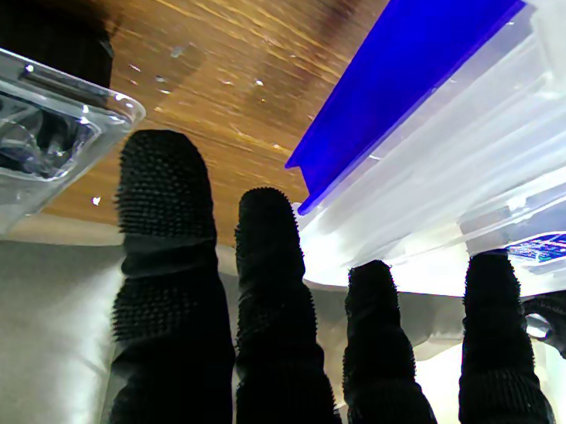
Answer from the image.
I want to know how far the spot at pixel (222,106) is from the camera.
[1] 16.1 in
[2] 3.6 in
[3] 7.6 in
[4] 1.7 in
3

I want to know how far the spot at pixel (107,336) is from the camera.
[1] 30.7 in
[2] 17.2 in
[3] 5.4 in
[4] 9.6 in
2

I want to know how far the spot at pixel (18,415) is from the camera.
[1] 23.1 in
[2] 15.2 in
2

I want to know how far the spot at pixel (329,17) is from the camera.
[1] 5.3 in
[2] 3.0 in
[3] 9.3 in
1

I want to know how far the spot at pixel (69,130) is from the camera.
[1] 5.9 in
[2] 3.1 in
1

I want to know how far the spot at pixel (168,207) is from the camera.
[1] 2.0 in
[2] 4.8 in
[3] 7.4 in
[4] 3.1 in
4

